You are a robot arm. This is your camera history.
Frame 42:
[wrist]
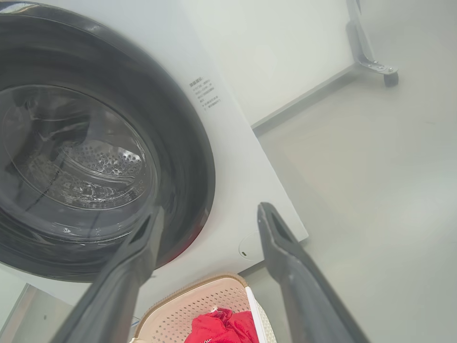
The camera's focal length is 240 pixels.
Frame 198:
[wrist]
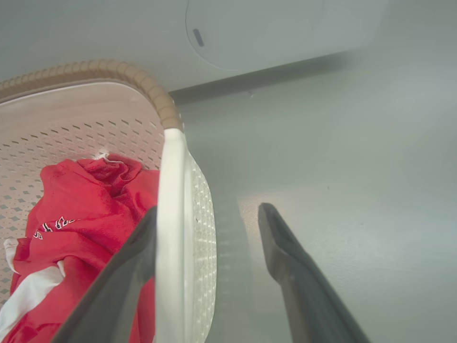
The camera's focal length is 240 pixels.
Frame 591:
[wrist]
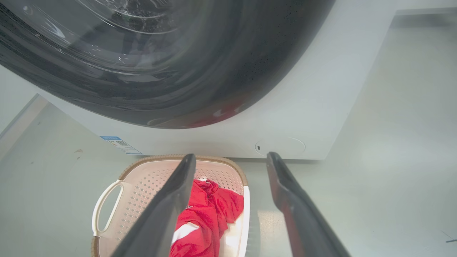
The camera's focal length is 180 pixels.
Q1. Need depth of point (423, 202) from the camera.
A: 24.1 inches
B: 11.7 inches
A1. B: 11.7 inches

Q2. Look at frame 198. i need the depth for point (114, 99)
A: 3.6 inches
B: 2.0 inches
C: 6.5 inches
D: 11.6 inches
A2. C: 6.5 inches

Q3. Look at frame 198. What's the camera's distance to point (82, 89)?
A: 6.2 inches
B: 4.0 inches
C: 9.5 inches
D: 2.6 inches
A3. A: 6.2 inches

